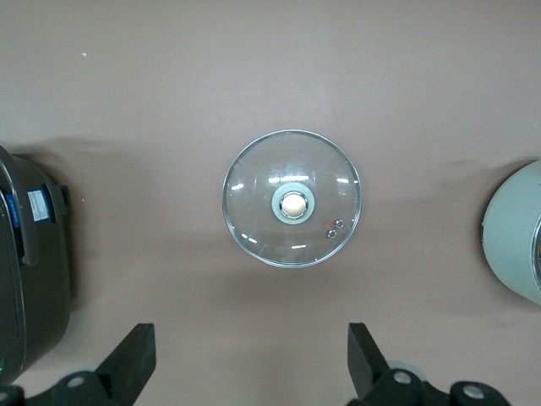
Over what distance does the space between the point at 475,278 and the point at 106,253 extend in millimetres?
663

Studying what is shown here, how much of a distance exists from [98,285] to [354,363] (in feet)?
1.898

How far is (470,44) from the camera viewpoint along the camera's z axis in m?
0.526

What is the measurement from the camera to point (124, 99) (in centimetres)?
54.7

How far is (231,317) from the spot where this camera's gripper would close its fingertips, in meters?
0.462

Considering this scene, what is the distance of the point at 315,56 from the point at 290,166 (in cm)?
18.3

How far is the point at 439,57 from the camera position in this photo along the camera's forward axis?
52.9cm

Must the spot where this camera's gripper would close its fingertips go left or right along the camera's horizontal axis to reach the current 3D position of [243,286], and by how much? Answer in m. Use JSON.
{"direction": "left", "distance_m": 0.042}

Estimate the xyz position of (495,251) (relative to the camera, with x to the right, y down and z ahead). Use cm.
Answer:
(35.4, 7.1, 51.7)

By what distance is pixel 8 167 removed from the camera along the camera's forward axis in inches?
16.92

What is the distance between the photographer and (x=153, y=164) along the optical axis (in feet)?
1.844

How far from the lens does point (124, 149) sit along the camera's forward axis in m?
0.559

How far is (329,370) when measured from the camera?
61.0cm

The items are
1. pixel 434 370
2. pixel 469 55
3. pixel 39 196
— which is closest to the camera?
pixel 39 196

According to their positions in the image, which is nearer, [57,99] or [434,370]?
[57,99]

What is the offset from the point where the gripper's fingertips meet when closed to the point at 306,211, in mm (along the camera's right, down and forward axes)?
(64, -55, 367)

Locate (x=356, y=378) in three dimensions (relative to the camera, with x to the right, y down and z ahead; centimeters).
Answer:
(3.4, 7.0, 13.3)

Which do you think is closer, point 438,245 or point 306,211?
point 306,211

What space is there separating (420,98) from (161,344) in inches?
24.90

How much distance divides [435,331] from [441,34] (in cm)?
51.2

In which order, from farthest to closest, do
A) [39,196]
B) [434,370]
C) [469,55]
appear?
1. [434,370]
2. [469,55]
3. [39,196]

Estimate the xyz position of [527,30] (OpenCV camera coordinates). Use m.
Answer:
(0.407, -0.281, 0.521)

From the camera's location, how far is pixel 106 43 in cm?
53.5

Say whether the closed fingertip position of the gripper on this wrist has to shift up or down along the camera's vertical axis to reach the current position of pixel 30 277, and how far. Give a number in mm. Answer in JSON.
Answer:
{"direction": "down", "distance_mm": 37}

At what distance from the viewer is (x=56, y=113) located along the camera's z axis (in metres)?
0.552

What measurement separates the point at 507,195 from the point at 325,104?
32.1 centimetres

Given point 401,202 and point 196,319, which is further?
point 196,319
